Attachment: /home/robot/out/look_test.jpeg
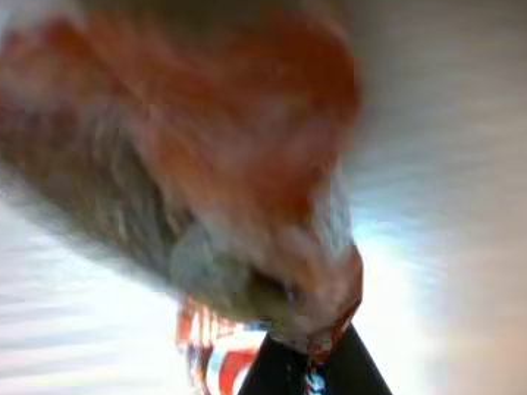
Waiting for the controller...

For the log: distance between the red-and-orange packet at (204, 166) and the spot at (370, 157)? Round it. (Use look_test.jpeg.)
Around 0.03 m, point to point.
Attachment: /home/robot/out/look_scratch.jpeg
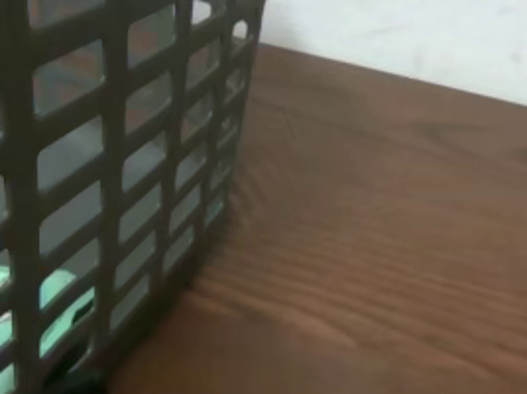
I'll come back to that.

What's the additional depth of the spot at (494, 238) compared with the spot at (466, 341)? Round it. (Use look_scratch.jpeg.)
Looks like 0.08 m.
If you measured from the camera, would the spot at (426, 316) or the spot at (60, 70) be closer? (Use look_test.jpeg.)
The spot at (60, 70).
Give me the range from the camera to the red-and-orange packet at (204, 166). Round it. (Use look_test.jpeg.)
0.09 m.
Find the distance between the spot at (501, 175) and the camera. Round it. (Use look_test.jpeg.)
Roughly 0.09 m from the viewpoint.
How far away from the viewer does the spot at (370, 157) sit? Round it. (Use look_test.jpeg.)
I'd estimate 0.09 m.
